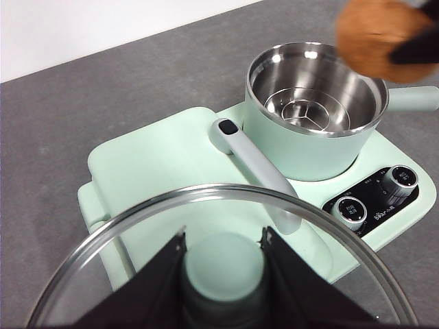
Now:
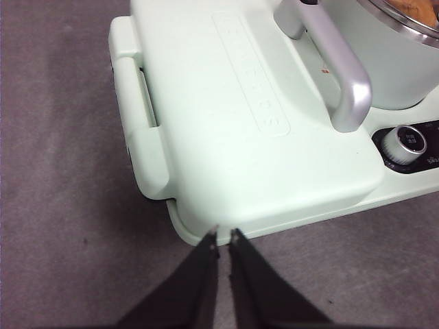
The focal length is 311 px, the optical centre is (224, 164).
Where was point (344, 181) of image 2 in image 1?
hidden
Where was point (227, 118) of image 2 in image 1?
hidden
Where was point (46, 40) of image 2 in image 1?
[29, 207]
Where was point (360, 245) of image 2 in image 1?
hidden
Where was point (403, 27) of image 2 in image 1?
[310, 132]
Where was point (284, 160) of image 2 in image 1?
hidden
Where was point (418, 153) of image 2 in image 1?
[361, 221]
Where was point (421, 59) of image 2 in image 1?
[335, 146]
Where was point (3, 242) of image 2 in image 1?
out of view
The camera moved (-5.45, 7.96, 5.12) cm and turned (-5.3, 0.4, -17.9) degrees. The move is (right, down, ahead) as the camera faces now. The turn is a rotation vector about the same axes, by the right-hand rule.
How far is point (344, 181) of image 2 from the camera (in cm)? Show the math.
Match in image 1: hidden, so can't triangulate
Depth ~ 23.0 cm
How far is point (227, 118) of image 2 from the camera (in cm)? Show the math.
Match in image 1: hidden, so can't triangulate
Depth ~ 23.9 cm
